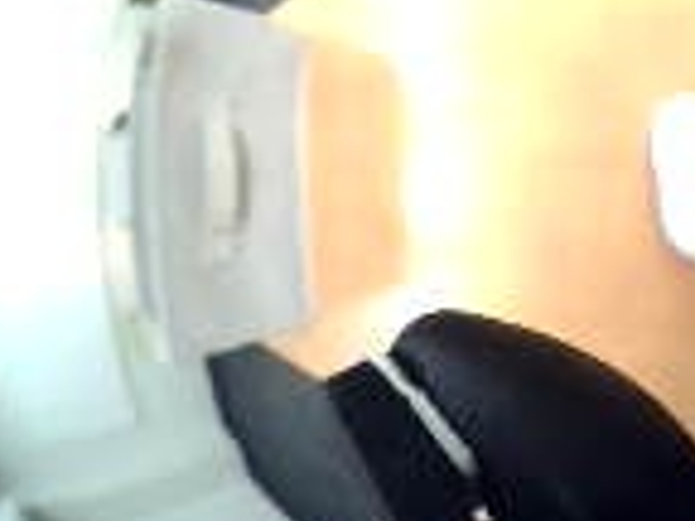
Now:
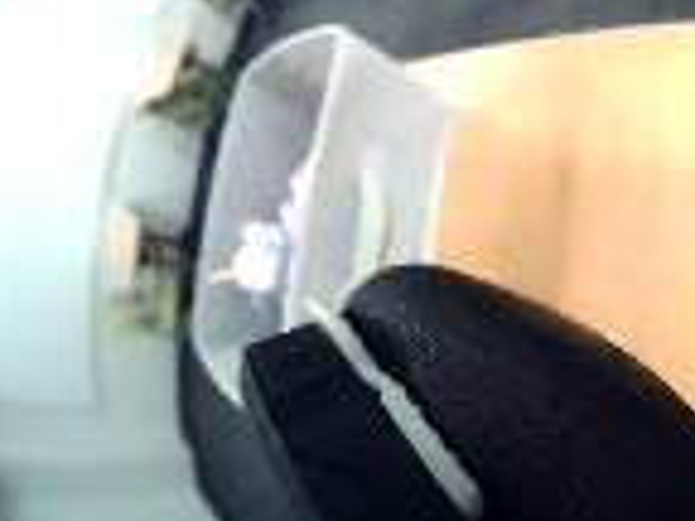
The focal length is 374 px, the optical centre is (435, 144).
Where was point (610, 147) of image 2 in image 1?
[436, 36]
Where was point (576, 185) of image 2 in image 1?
[411, 85]
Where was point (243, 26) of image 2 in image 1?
hidden
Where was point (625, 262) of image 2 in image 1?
[466, 157]
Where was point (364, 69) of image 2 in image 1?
[193, 23]
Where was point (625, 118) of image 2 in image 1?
[446, 1]
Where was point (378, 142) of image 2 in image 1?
[221, 87]
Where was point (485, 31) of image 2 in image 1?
out of view
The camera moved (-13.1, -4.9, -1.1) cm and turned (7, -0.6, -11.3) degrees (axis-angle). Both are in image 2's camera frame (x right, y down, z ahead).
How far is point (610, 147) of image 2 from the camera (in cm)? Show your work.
In image 1: (436, 36)
Lens distortion: too large to triangulate
Depth by eye ≈ 29.9 cm
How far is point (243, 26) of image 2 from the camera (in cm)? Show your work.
In image 1: hidden, so can't triangulate
Depth by eye ≈ 277.6 cm
